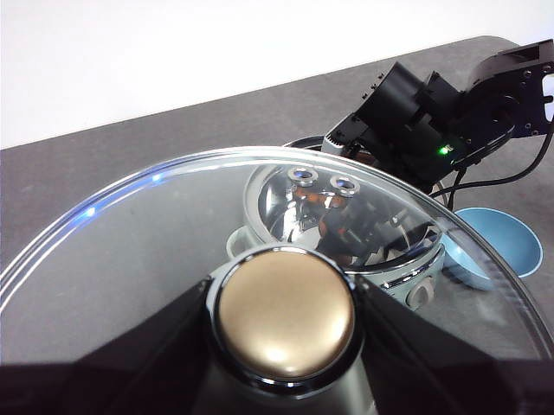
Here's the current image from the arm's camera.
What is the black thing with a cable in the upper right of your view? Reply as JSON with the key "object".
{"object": "robot arm"}
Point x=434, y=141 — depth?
34.7 cm
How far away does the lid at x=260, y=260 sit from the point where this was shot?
11.5 cm
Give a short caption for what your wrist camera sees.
Clear lid near a metal pot
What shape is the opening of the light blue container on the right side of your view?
The opening of the light blue container is round.
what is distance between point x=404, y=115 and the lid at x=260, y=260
27.1 cm
